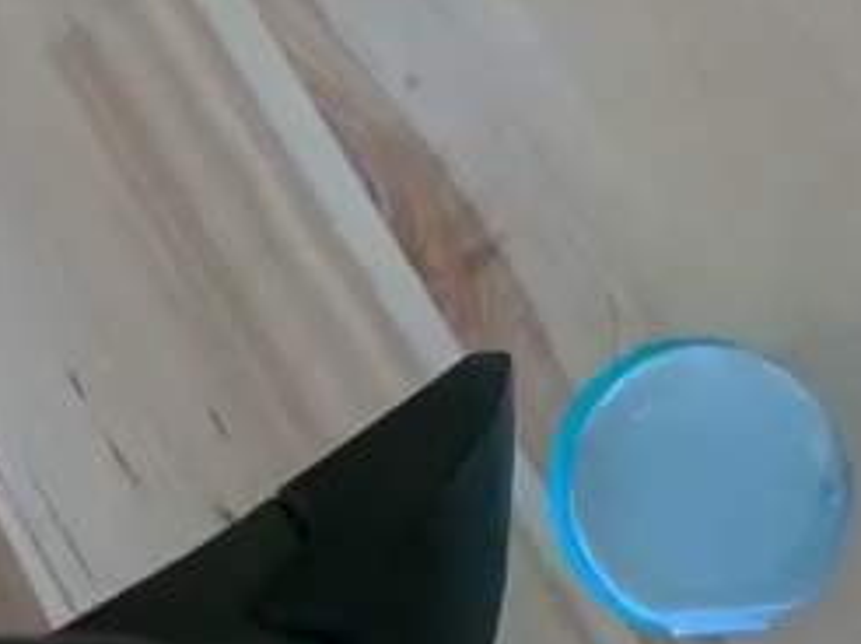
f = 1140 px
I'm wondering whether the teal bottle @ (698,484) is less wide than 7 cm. Yes
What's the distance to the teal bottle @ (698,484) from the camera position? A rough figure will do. The z-distance from the camera to the teal bottle @ (698,484) is 12 cm.
